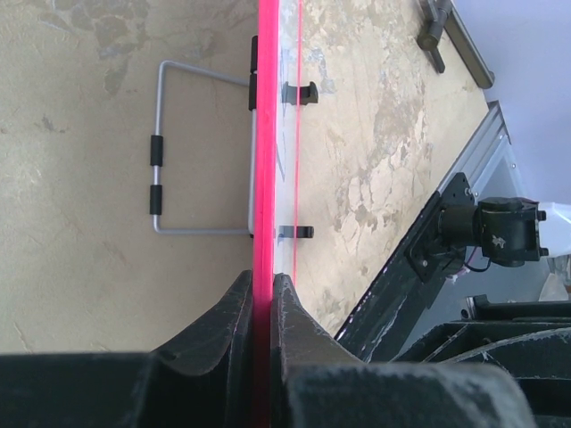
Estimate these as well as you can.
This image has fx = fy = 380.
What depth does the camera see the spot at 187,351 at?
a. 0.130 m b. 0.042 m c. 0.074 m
c. 0.074 m
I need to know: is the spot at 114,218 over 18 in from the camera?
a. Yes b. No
b. No
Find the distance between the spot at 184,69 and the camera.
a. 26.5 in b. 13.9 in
b. 13.9 in
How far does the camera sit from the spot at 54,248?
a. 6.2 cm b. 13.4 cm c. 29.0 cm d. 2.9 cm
c. 29.0 cm
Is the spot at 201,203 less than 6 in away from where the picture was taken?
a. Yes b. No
b. No
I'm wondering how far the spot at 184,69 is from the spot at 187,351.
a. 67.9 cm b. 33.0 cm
b. 33.0 cm
